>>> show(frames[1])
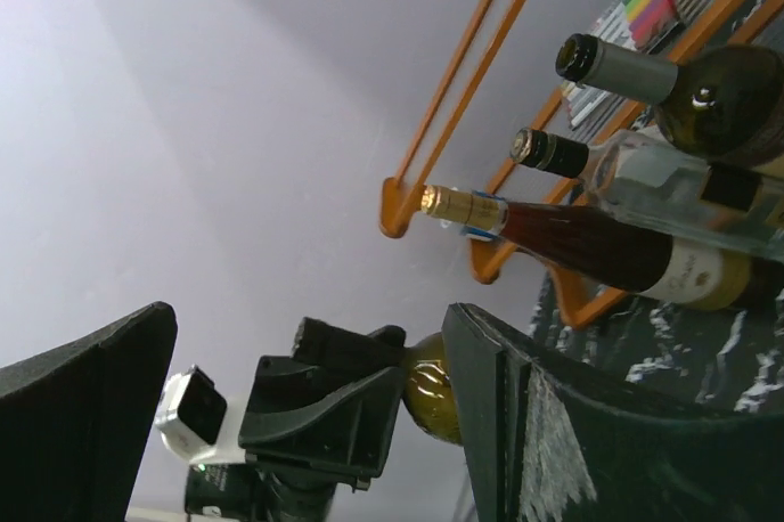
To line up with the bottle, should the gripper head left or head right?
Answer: right
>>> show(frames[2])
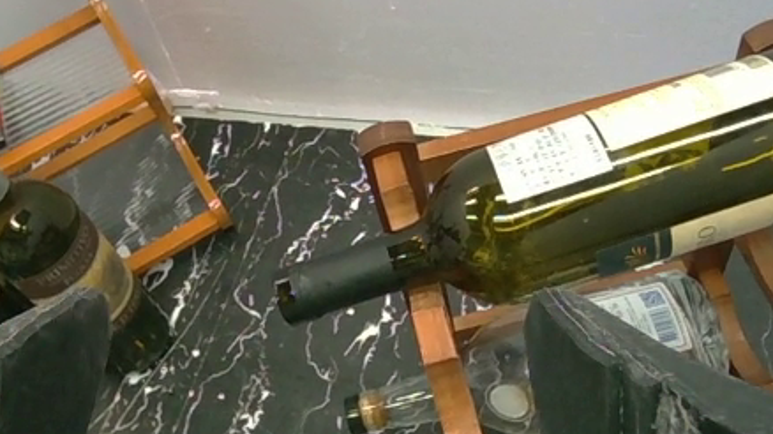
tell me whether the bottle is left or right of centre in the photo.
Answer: right
